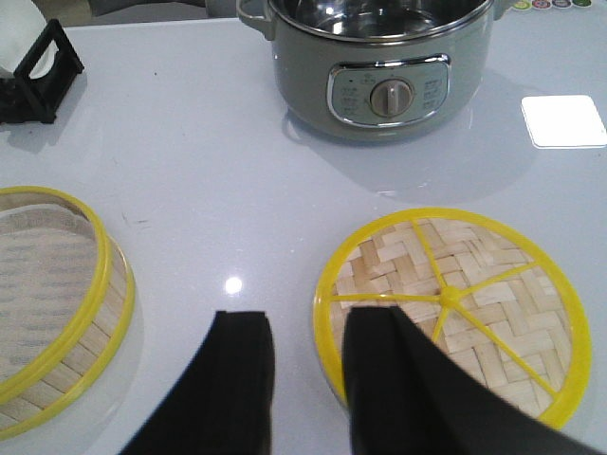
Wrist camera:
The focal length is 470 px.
I'm wondering how far the point at 531,341 is from the point at 303,207.
1. 12.5 centimeters 2. 47.3 centimeters 3. 24.4 centimeters 4. 91.8 centimeters
-> 3. 24.4 centimeters
What distance separates the point at 49,254 from the point at 125,125?
1. 46.6 centimeters 2. 21.6 centimeters 3. 100.7 centimeters
-> 2. 21.6 centimeters
Estimate, in the real 3D scene, the distance from the point at 597,421 to the point at 539,232.
1. 17.2 centimeters 2. 6.4 centimeters 3. 28.2 centimeters 4. 10.4 centimeters
-> 1. 17.2 centimeters
Which is at a greater distance from the camera, the point at 49,254 or the point at 597,421?
1. the point at 597,421 2. the point at 49,254
-> 2. the point at 49,254
What distance is the point at 531,341 from the camera at?
1. 51.5 centimeters 2. 25.2 centimeters 3. 36.0 centimeters 4. 73.5 centimeters
-> 3. 36.0 centimeters
Give me the depth of the point at 280,38.
1. 15.1 centimeters 2. 48.1 centimeters 3. 26.9 centimeters
-> 2. 48.1 centimeters
